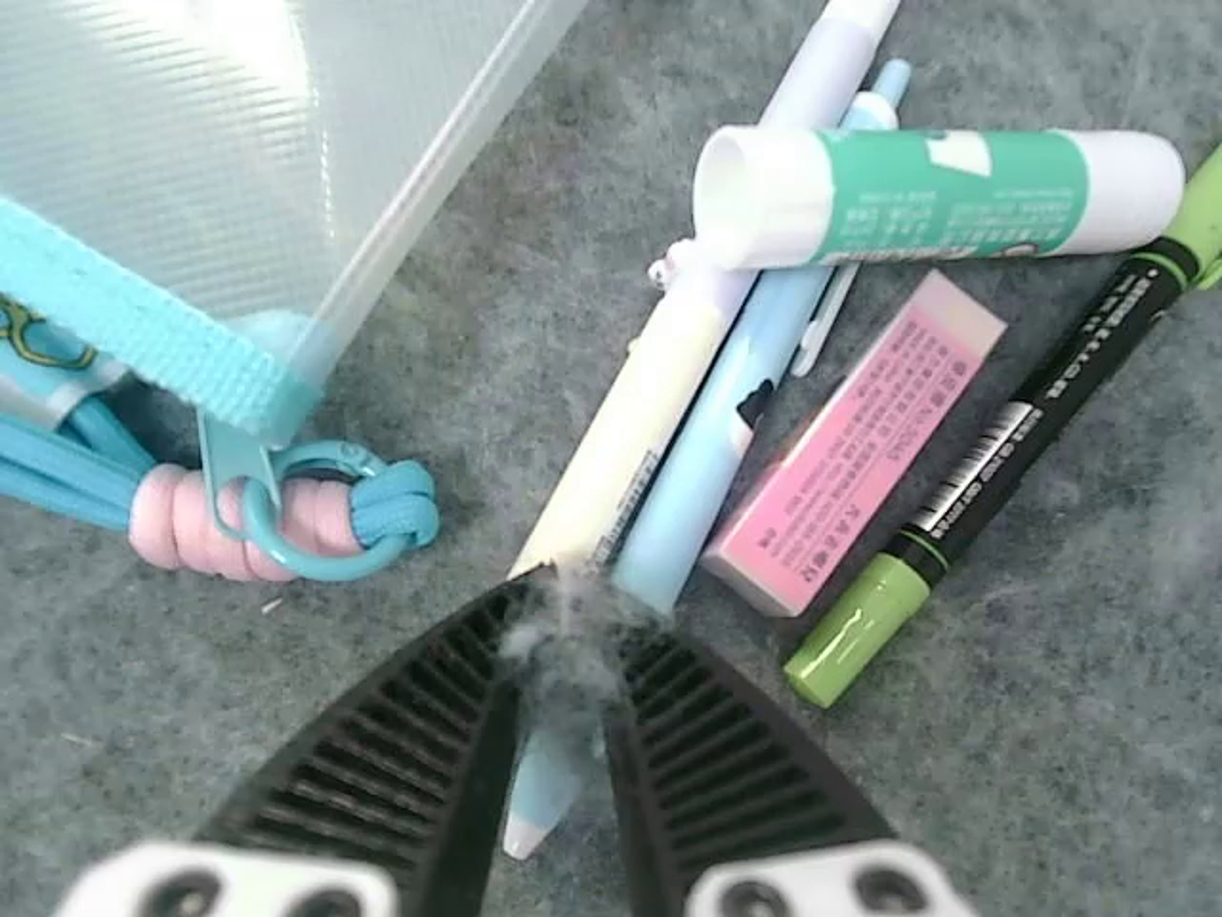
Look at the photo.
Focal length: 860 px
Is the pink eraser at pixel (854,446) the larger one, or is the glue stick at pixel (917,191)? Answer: the glue stick
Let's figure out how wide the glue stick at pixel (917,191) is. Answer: around 19 millimeters
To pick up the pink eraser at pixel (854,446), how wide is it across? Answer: around 17 millimeters
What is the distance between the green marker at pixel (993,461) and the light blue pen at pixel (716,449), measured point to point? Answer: around 47 millimeters
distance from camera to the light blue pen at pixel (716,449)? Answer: around 137 millimeters
